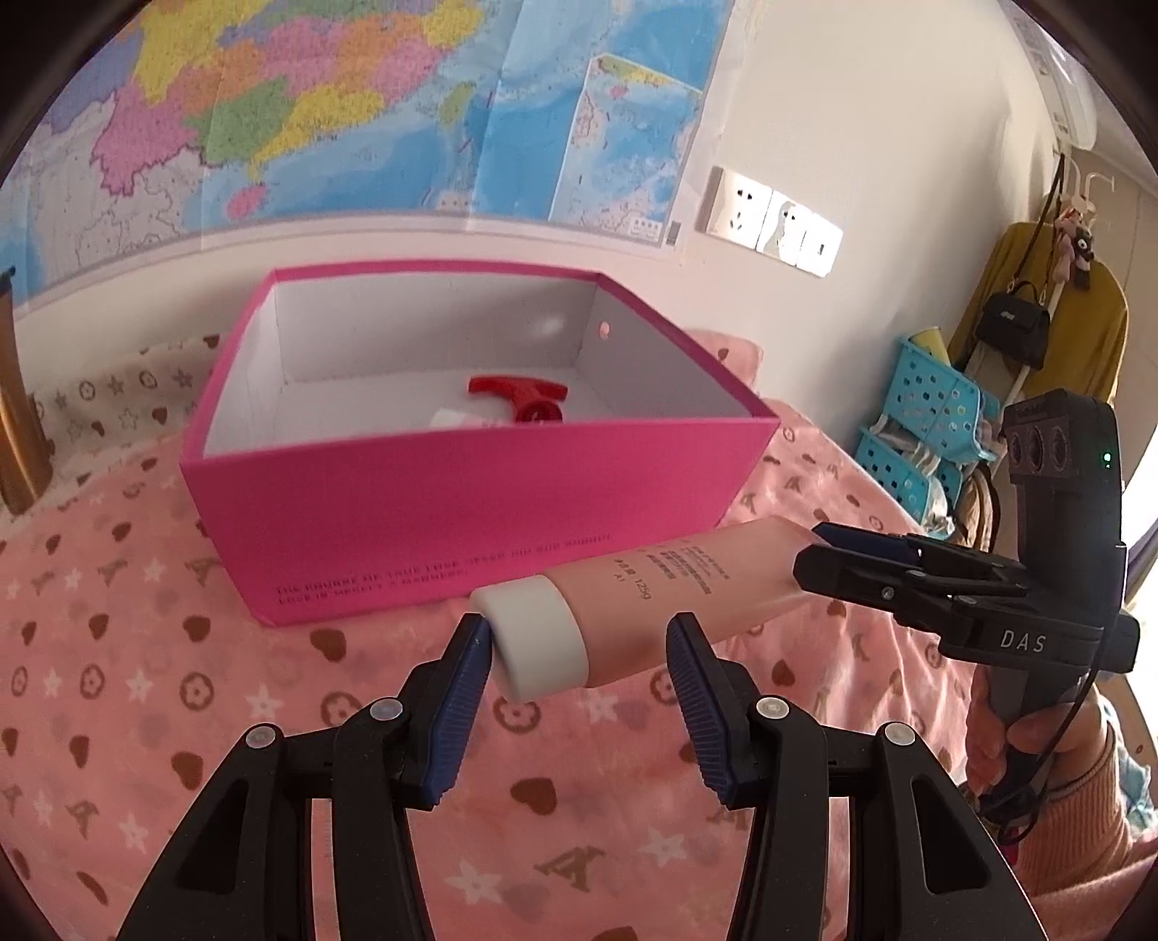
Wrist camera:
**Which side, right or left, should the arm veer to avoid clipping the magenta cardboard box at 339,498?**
right

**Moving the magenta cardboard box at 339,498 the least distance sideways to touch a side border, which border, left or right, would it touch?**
left

